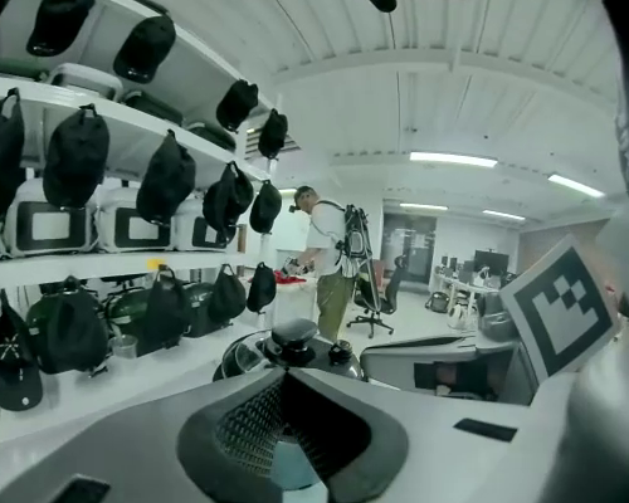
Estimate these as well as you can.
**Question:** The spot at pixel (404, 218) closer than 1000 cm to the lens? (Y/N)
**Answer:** Y

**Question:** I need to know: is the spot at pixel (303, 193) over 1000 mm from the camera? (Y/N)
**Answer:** Y

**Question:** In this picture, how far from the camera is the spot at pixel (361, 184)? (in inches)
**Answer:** 182.9 in

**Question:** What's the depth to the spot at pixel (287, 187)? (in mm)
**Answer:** 4847 mm

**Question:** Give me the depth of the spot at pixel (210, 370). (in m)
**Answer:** 0.567 m

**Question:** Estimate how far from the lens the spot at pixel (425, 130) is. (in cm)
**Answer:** 236.2 cm

